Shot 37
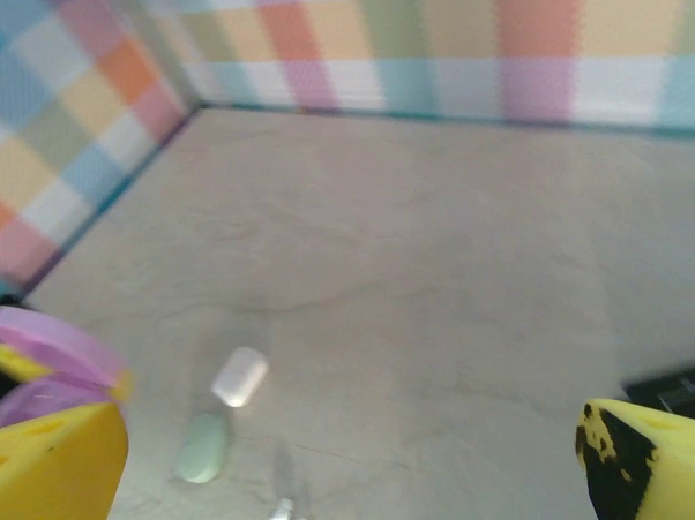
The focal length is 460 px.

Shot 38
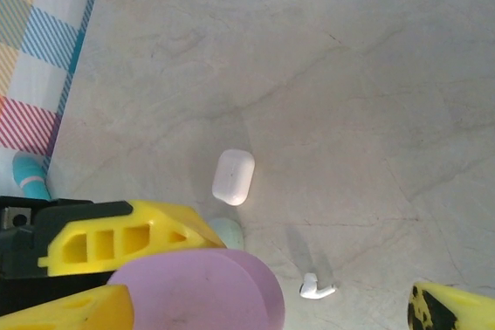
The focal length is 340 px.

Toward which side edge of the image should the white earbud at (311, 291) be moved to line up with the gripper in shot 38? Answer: left
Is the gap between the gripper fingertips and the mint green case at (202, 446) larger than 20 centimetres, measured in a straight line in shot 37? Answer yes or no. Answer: yes
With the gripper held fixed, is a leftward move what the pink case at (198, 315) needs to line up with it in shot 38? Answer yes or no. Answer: no
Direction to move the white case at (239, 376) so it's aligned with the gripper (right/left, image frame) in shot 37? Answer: right
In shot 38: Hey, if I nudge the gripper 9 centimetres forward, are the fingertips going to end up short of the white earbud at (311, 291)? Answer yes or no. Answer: yes
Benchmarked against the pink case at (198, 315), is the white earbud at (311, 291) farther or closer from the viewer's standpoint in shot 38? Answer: farther
